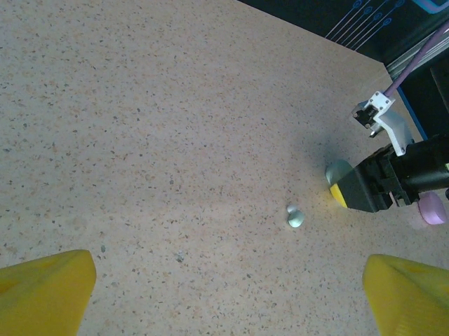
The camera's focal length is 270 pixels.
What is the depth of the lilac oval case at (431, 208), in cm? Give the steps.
Real span ≈ 4.4 cm
Opposite edges: (420, 213), (443, 204)
Apparent span = √((443 − 420)² + (213 − 204)²) = 25 px
Depth = focal length × real span ÷ apparent span = 270 × 4.4 ÷ 25 = 47.5 cm
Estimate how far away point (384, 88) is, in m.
0.656
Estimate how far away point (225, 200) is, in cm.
29.0
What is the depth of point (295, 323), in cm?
26.9
